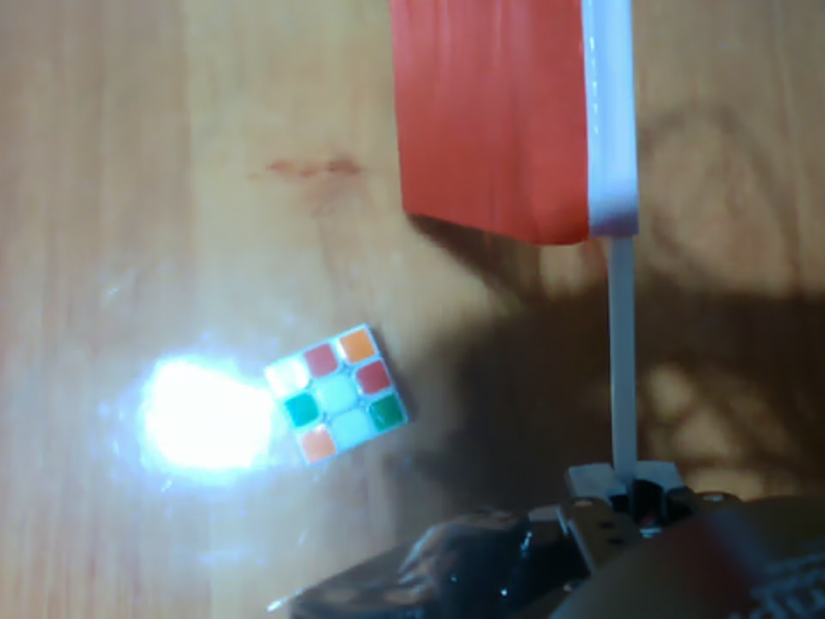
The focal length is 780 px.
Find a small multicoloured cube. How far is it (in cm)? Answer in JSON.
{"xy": [330, 384], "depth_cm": 38.5}
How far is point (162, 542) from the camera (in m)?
0.41
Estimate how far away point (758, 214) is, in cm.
51.0
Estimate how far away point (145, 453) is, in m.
0.42
